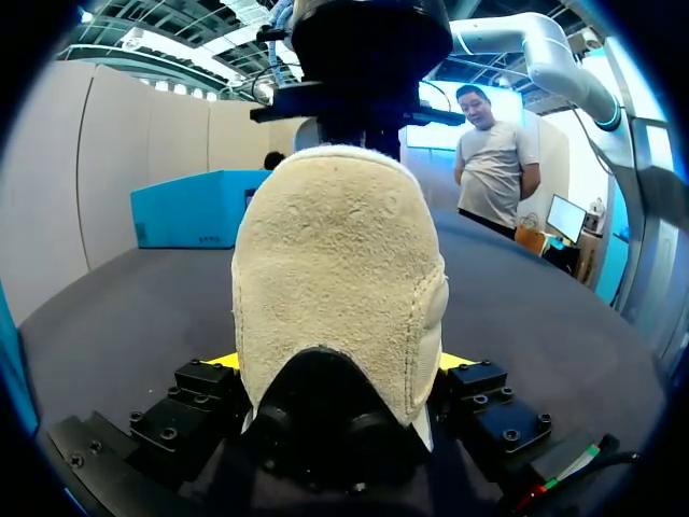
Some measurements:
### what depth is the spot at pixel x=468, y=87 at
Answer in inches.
It's roughly 30.6 inches from the lens.

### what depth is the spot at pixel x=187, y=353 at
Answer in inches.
It's roughly 5.3 inches from the lens.

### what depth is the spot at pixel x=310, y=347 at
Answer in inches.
It's roughly 2.5 inches from the lens.

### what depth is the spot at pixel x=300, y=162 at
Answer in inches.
It's roughly 2.7 inches from the lens.

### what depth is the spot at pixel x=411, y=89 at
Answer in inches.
It's roughly 4.0 inches from the lens.

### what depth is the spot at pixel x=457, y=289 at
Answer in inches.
It's roughly 9.6 inches from the lens.

